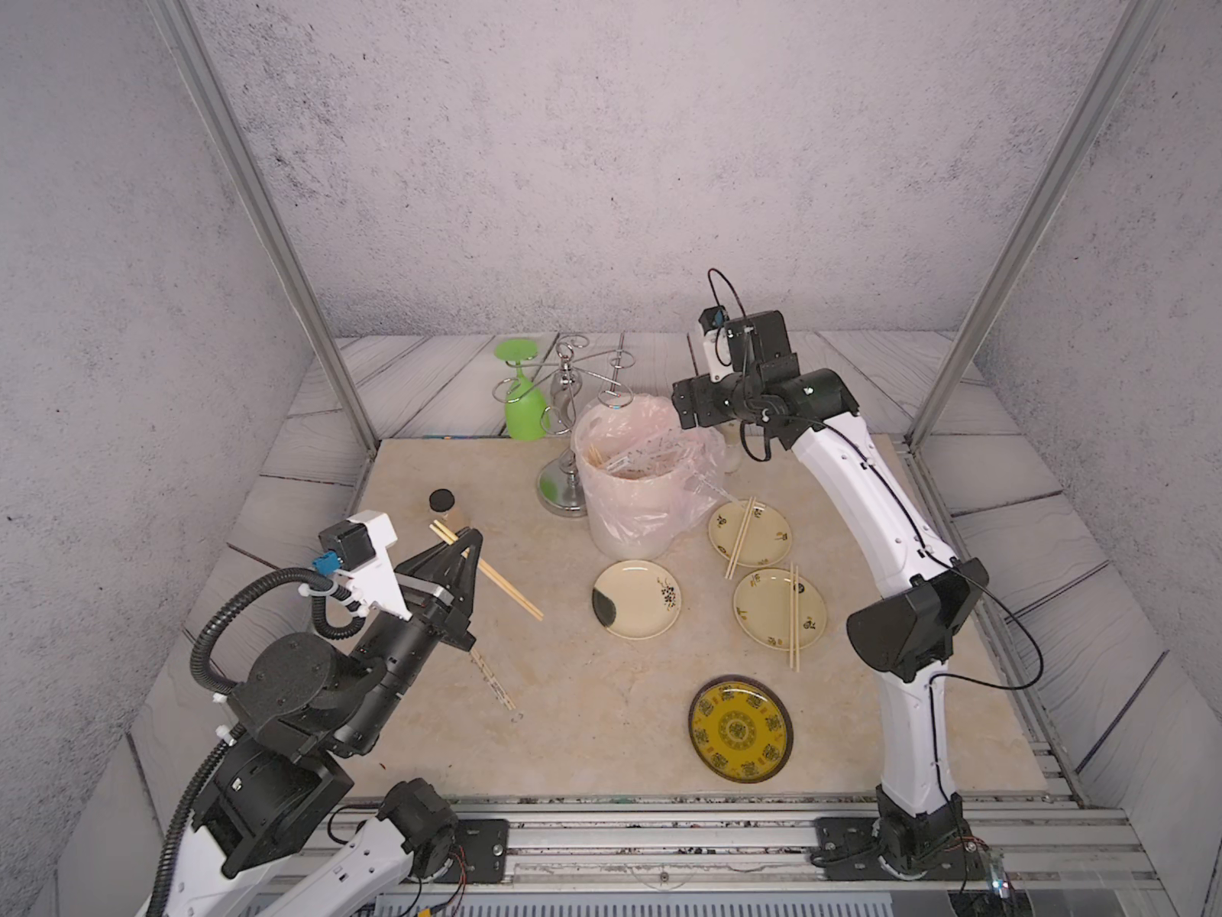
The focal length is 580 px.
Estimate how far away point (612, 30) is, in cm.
73.9
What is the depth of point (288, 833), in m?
0.412
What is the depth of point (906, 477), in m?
1.186
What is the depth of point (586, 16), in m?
0.728
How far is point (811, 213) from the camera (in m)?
0.916
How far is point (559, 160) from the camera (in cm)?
85.5
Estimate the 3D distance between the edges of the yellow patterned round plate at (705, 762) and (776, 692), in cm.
14.8
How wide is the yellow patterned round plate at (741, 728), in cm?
14.7
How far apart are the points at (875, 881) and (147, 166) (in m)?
1.234
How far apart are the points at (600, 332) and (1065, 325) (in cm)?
73.8
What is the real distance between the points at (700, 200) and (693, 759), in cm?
84.1
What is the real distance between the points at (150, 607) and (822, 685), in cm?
90.8
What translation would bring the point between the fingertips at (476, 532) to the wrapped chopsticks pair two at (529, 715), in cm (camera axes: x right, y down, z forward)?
0.7, 30.2, 30.9
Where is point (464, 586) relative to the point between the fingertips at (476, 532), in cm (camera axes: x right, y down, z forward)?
-0.6, 4.9, -2.1
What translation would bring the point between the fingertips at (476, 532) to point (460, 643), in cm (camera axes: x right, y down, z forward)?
0.1, 9.0, -6.3
